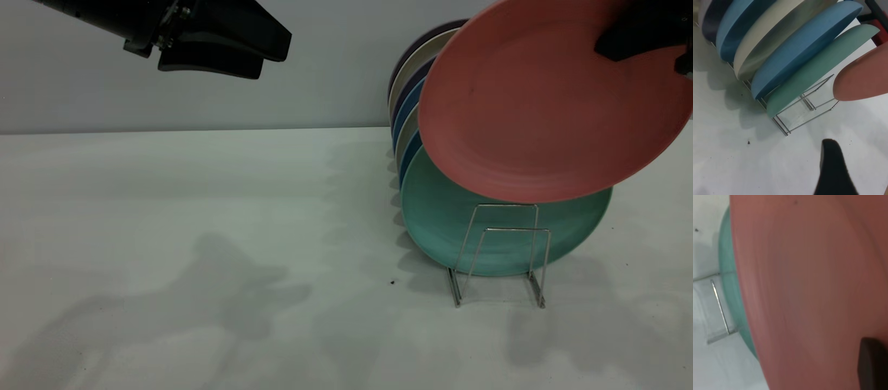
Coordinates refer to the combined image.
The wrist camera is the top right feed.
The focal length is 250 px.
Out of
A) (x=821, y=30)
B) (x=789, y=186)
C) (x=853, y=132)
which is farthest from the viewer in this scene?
(x=853, y=132)

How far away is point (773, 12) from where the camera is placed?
10.42 inches

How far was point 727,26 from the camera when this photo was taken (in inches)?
11.03

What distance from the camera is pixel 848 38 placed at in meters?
0.281

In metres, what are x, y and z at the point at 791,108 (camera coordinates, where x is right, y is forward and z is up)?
(0.002, 0.446, -0.019)

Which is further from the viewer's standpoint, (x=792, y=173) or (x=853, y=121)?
(x=853, y=121)

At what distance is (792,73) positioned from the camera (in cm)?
31.7

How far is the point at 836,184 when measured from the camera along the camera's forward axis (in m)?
0.086

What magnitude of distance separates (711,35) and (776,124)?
17.2cm

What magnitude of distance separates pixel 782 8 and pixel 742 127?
0.190m

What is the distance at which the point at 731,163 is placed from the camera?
34.4 cm

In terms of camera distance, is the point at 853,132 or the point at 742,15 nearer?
the point at 742,15

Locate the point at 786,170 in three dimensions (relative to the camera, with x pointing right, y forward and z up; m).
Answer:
(-0.007, 0.394, -0.116)

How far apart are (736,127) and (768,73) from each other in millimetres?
116

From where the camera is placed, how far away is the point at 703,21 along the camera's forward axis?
0.958 feet

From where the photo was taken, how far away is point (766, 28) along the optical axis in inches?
10.63

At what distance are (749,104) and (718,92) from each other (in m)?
0.053
